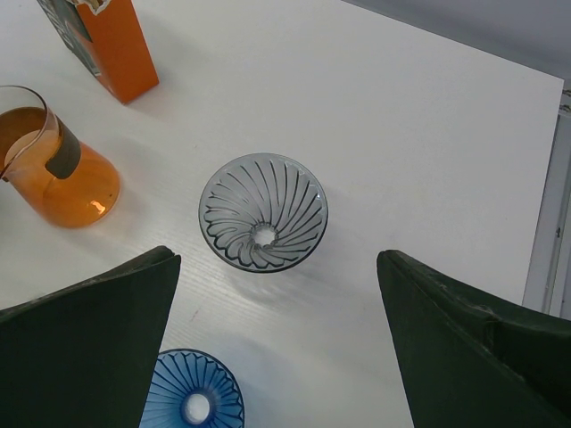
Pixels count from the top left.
Input: Depth estimate for the surface at (x=227, y=256), please. In centimeters, please. Just the number.
Output: 28.3
Input: Compute the depth of the surface at (x=558, y=172) in camera coordinates. In centimeters, please. Just the number.
Output: 43.6
Input: Looking at this photo, what's the depth of the surface at (x=294, y=388), in centimeters? Just the number.
Output: 32.2
